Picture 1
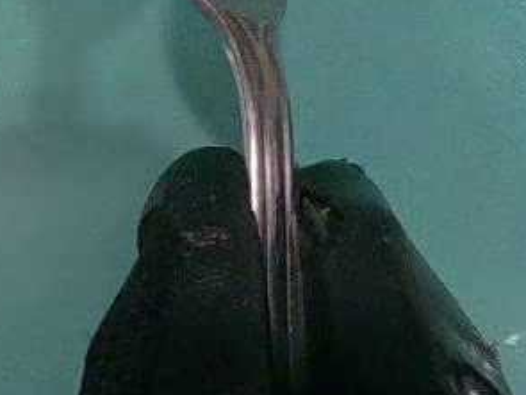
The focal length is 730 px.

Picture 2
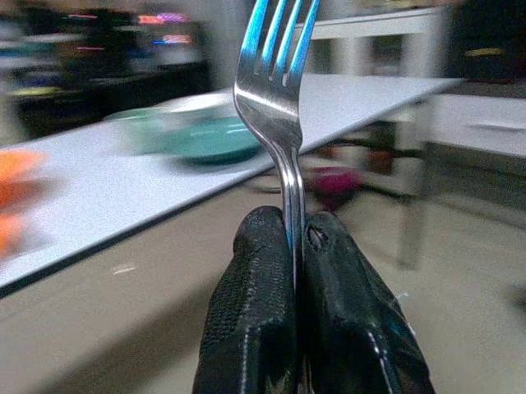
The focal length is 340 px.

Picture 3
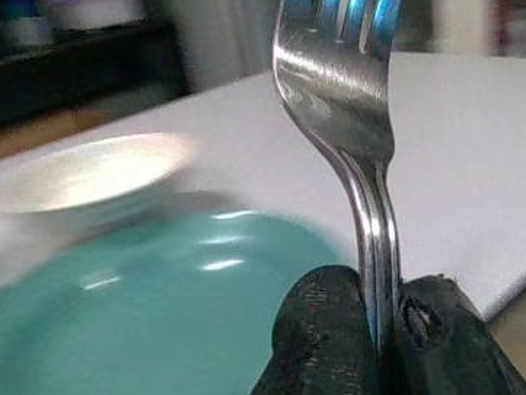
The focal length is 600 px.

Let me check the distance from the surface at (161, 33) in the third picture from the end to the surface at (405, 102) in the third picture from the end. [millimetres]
50mm
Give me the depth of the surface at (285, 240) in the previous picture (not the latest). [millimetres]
78mm
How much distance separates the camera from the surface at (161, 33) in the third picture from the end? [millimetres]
116mm
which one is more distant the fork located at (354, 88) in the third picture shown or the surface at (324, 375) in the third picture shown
the fork located at (354, 88) in the third picture shown
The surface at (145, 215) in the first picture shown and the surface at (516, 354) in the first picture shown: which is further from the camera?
the surface at (516, 354) in the first picture shown
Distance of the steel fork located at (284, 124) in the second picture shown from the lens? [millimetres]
113mm
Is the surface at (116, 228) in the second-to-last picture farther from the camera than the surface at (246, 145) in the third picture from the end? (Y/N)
Y
